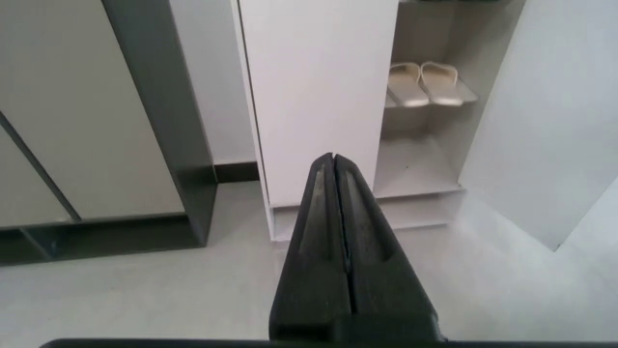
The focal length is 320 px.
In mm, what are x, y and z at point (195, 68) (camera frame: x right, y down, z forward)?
(-274, -269, 763)

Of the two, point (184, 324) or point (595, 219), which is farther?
point (595, 219)

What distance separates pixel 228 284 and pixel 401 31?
722 mm

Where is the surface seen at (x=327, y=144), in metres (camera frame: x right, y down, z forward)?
(0.038, -0.067, 0.618)

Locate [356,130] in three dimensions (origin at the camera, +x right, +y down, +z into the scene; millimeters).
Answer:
(92, -92, 605)

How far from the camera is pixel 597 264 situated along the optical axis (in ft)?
2.473

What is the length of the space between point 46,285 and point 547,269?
46.02 inches

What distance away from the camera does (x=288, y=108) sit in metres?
0.564

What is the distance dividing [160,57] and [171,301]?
0.511 metres

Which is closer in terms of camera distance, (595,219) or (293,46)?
(293,46)

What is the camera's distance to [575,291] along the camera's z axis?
2.318 ft

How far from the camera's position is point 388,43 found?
1.659 ft

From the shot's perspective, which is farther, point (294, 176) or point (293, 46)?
point (294, 176)

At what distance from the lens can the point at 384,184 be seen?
30.03 inches

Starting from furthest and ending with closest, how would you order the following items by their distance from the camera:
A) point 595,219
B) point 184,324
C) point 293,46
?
point 595,219, point 184,324, point 293,46

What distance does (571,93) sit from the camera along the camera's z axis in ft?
1.621

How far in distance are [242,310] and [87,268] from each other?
401 mm

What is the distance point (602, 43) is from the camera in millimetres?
447

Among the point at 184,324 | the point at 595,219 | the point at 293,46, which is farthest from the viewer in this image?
the point at 595,219

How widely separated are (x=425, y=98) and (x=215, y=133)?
1.809 ft

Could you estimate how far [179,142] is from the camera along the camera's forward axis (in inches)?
26.45

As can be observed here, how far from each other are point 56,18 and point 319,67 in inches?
15.20

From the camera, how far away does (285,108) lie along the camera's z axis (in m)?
0.564
